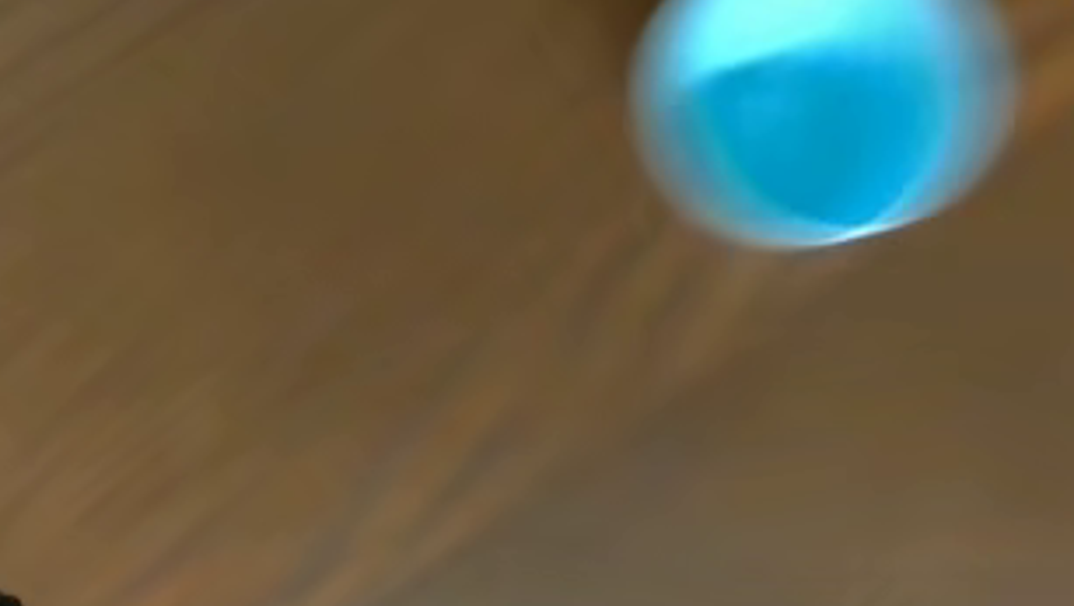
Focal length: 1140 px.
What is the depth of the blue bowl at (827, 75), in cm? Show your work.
Real span ≈ 11.6 cm
Edges: (639, 131), (1002, 40)
Apparent span = sqrt((1002 - 639)^2 + (131 - 40)^2) = 374 px
Depth = focal length * real span / apparent span = 1140 * 11.6 / 374 = 35.4 cm
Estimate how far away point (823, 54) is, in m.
0.340
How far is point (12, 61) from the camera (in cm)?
39.1
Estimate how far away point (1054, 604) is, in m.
0.339
